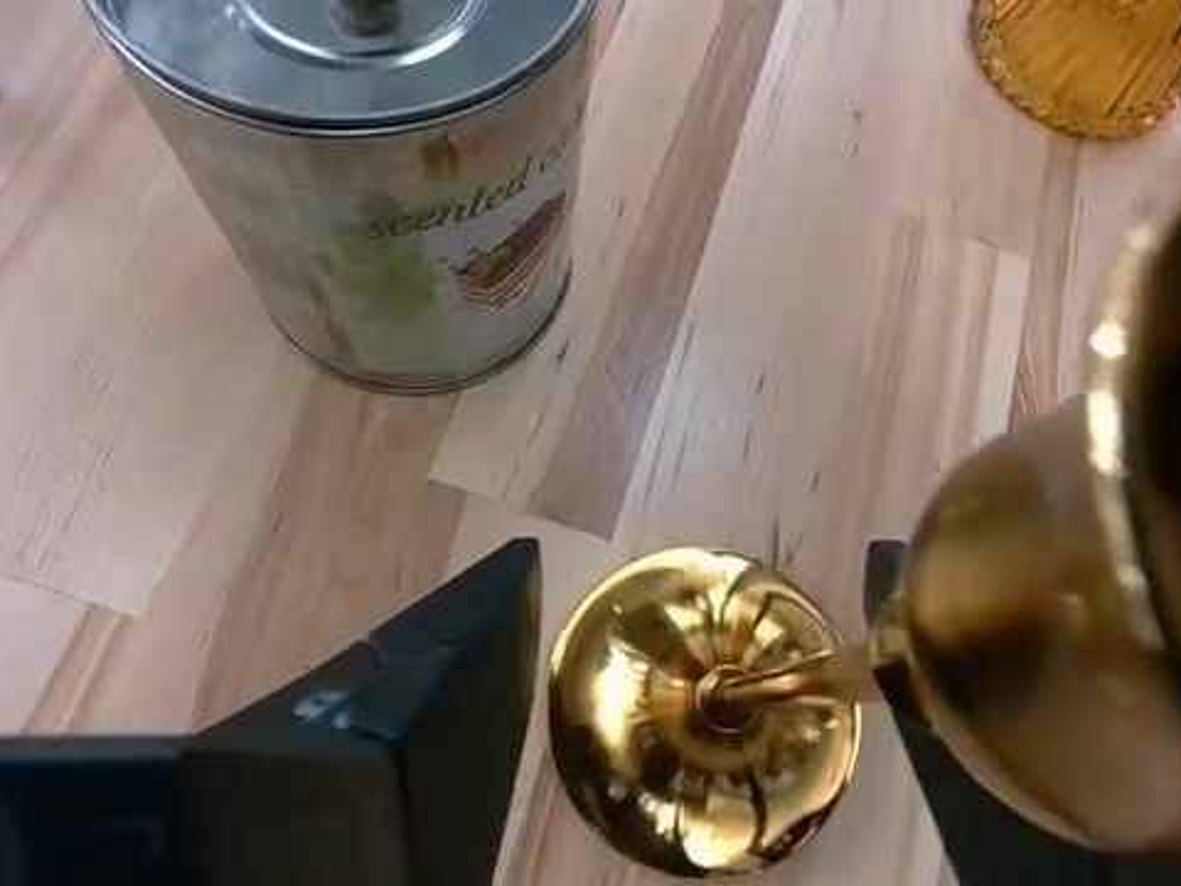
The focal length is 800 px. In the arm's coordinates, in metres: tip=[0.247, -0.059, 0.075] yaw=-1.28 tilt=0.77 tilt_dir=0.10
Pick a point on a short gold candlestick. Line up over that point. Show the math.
Short gold candlestick: at (704, 710)
Spot straight below the gripper: (620, 663)
Gap right in the image: about 0.018 m
Gap up in the image: about -0.010 m
Image right, in the arm's axes = (cos(yaw), sin(yaw)) = (cos(-1.28), sin(-1.28)) = (0.287, -0.958)
Image up, in the arm's axes = (-sin(yaw), cos(yaw)) = (0.958, 0.287)
Move = gap right * image right + gap up * image up = 0.018 * (0.287, -0.958) + (-0.010) * (0.958, 0.287) = (-0.004, -0.020) m
Goal = tip + move = (0.247, -0.059) + (-0.004, -0.020) = (0.243, -0.079) m
Length of the move = sqrt((-0.004)^2 + (-0.020)^2) = 0.02040 m
Already lined up (within 0.02 m)? 0.02040 >= 0.02, so no
